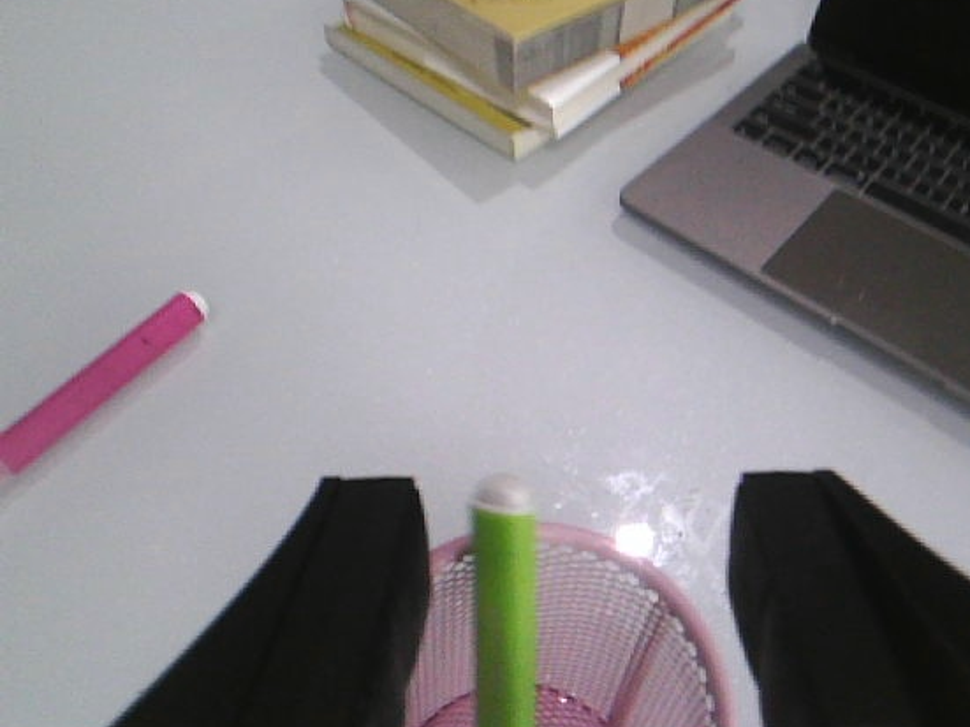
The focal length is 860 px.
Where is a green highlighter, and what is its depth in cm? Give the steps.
Position in the image: (514, 690)
Opposite edges: (476, 610), (536, 610)
Span in the image = 536 − 476 = 60 px
Physical span ≈ 1.4 cm
Distance from the camera = focal length × physical span / span in the image = 860 × 1.4 / 60 = 20.1 cm
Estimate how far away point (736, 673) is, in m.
0.297
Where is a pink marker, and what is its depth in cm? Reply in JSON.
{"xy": [127, 359], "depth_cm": 34.6}
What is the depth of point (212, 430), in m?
0.345
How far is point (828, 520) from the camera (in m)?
0.102
